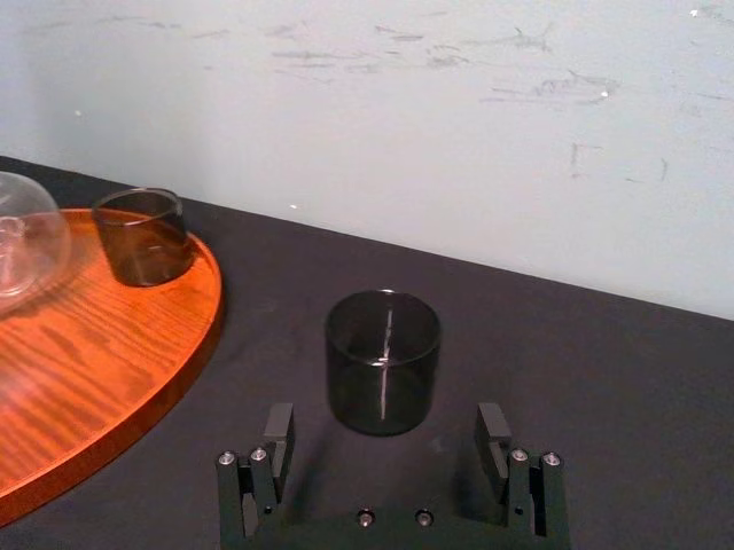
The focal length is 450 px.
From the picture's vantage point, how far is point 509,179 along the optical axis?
1.236ft

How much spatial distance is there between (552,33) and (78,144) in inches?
21.78

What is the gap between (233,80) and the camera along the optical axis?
431 millimetres

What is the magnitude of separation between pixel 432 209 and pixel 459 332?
0.135 metres

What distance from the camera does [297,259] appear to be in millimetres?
414

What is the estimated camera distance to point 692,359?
31.4cm

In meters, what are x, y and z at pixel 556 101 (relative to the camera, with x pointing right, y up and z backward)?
(0.139, 0.135, -0.334)

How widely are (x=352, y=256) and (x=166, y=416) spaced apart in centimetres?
21.5

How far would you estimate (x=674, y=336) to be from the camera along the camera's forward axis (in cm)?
33.4

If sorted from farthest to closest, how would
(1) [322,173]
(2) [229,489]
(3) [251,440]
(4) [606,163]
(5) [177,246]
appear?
(1) [322,173] > (5) [177,246] > (4) [606,163] > (3) [251,440] > (2) [229,489]

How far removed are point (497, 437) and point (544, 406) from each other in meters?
0.132

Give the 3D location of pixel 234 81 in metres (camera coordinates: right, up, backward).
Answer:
(-0.130, 0.193, -0.432)

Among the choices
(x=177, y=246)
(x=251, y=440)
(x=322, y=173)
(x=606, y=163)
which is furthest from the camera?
(x=322, y=173)

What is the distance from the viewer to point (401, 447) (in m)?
0.250

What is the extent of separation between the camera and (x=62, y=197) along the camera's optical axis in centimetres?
51.7

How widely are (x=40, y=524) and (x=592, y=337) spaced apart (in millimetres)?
350

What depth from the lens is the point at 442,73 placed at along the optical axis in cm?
35.6

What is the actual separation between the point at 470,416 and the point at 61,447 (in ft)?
0.747

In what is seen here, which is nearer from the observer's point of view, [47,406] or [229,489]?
[229,489]

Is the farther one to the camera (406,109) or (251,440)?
(406,109)

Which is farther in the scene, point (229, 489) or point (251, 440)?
point (251, 440)

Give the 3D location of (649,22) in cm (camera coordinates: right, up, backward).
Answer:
(18.2, 16.9, -29.1)

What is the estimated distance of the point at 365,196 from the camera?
44.0 cm
